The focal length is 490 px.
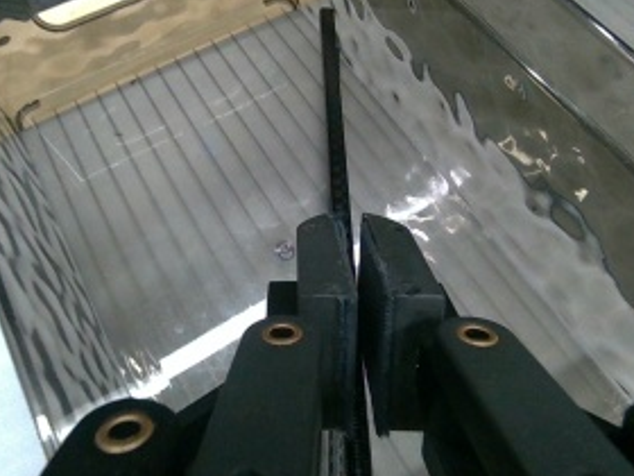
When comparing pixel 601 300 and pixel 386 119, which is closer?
pixel 601 300

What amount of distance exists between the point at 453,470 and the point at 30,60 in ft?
0.744

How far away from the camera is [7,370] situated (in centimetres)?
17.9

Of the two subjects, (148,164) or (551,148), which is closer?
(551,148)

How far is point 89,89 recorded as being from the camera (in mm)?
227

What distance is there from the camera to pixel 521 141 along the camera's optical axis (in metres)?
0.160

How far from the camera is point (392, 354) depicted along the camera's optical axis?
0.080 metres

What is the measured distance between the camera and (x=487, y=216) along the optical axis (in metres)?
0.197

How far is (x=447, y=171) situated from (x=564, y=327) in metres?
0.075

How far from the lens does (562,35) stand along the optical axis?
0.161 meters

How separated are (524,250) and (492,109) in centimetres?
5.7

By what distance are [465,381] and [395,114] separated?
173 millimetres

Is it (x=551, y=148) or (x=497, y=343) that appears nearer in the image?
(x=497, y=343)

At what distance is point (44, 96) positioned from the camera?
221mm

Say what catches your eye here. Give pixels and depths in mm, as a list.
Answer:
- ribbed bin floor [166, 166]: 212 mm
- thin black rod [331, 112]: 221 mm

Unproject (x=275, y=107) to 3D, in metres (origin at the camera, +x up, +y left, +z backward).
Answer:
(0.060, 0.019, -0.224)

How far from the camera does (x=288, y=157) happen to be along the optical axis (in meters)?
0.214

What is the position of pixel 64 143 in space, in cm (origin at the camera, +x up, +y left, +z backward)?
(4.2, 11.4, -21.7)
